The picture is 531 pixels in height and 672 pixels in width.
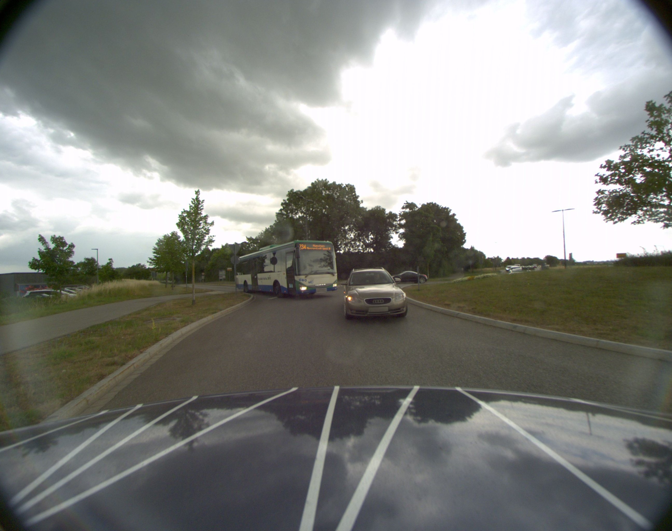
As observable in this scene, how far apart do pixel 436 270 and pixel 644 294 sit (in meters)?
37.8

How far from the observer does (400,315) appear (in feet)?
22.5

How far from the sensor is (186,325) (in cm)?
701

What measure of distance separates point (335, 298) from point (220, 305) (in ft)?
19.2

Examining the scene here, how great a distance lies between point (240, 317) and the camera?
341 inches

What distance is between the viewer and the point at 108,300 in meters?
15.4

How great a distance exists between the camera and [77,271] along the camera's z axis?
21724 millimetres

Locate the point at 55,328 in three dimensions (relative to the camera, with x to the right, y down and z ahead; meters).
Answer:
(-8.94, 1.93, 7.48)

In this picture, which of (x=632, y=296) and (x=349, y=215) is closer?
(x=632, y=296)

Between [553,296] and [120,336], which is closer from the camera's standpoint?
[120,336]

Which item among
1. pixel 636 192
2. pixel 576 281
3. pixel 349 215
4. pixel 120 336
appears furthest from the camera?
pixel 349 215

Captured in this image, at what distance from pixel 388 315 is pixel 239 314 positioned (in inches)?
233

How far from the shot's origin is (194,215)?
10.6 metres

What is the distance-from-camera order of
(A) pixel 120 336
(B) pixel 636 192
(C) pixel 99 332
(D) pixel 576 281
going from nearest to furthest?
(A) pixel 120 336 < (C) pixel 99 332 < (D) pixel 576 281 < (B) pixel 636 192

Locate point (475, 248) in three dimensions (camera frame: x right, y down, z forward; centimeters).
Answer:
(3613, -517, 6194)

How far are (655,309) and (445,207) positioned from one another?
43784 mm

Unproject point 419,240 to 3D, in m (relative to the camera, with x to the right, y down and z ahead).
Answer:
(12.54, -4.16, 36.01)

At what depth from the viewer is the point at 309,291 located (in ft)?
38.3

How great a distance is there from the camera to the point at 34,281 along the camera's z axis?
5038 centimetres

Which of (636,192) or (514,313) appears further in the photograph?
(636,192)

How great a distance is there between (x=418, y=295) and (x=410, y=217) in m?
27.4

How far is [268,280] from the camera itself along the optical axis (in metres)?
14.4

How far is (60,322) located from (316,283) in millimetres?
9673
